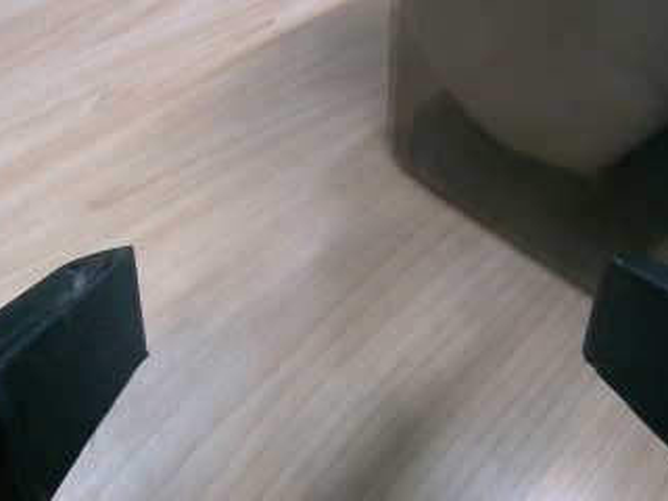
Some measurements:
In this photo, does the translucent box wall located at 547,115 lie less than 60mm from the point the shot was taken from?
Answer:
No
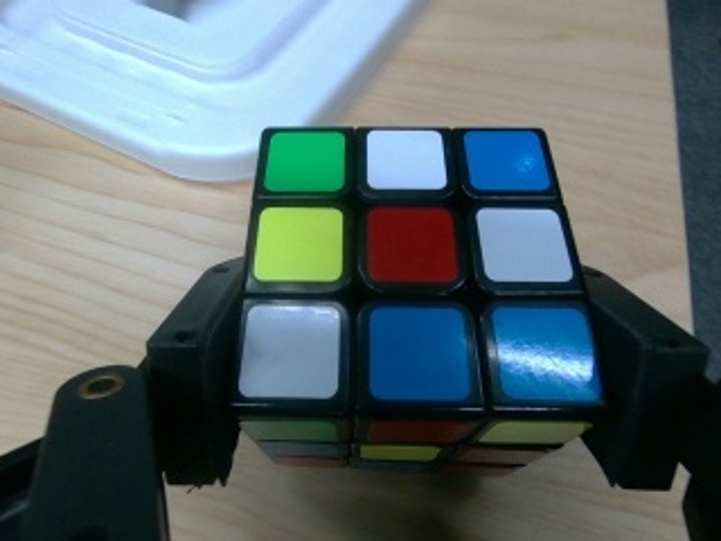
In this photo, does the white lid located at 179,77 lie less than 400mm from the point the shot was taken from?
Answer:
Yes
